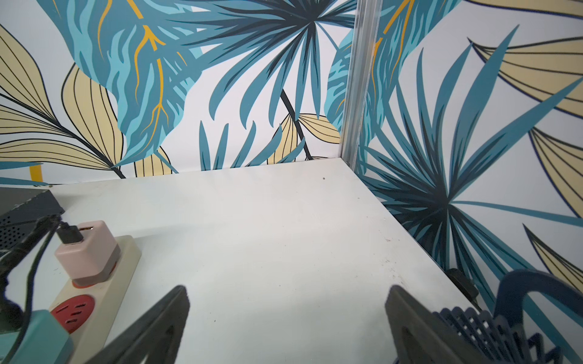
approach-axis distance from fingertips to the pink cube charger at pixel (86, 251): 0.08 meters
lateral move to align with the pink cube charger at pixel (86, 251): 0.19 meters to the left
